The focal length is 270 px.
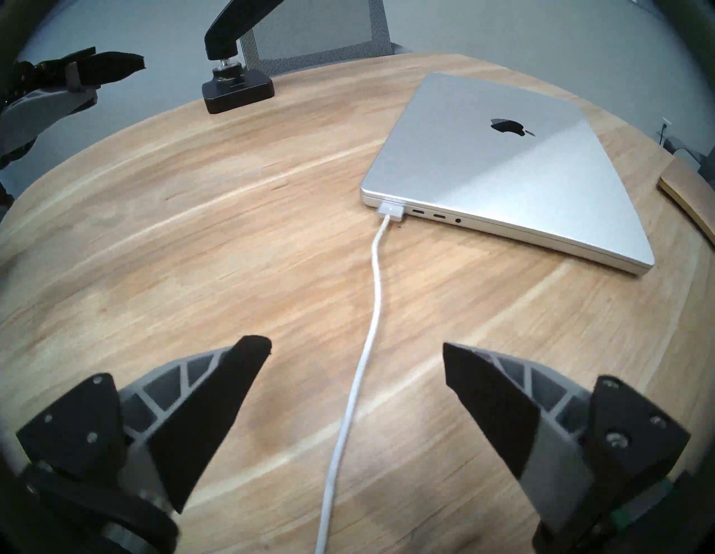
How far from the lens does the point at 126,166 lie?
0.273 m

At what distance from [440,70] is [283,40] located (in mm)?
535

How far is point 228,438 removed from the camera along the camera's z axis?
0.375ft

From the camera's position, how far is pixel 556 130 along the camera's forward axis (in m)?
0.254

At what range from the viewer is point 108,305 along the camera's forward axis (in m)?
0.159

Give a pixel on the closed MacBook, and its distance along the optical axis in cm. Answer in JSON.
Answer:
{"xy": [502, 162], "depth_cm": 21.2}

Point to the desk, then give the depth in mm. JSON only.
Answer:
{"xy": [155, 231], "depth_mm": 200}

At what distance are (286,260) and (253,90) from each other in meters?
0.309

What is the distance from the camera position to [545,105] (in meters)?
0.298

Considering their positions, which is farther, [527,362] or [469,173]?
[469,173]

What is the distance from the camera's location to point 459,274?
165 mm

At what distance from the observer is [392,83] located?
0.384m

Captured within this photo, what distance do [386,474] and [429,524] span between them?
0.088ft

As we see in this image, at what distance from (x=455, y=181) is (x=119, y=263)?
26.0cm

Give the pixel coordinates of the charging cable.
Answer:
[378, 295]

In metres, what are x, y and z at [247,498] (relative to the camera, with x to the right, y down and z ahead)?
(-0.045, 0.096, 0.099)

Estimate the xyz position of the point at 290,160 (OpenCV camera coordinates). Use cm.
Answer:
(-6.0, -10.5, 25.2)

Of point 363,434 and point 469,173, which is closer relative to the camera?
point 363,434

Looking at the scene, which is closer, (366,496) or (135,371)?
(366,496)

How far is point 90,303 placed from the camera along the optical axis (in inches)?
6.31
